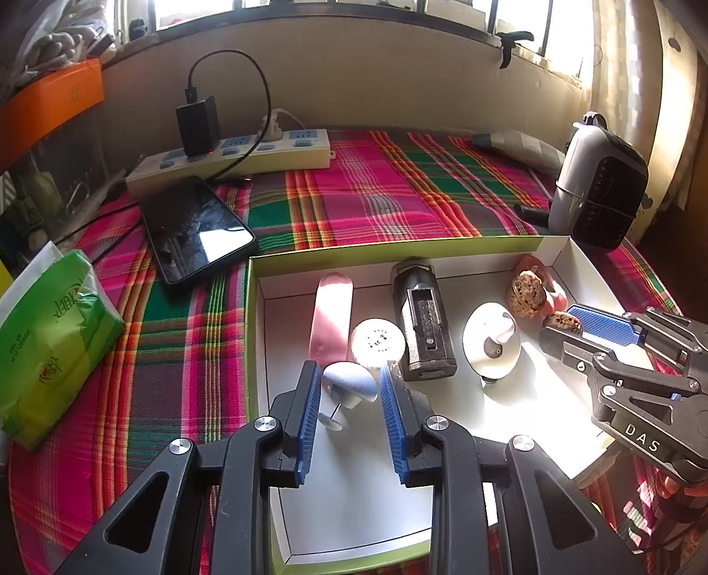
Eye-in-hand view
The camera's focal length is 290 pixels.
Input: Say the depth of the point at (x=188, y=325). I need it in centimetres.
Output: 15.3 cm.
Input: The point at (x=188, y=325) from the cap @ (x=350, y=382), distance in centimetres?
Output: 10.8 cm.
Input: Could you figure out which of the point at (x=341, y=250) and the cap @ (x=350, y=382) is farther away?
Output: The point at (x=341, y=250).
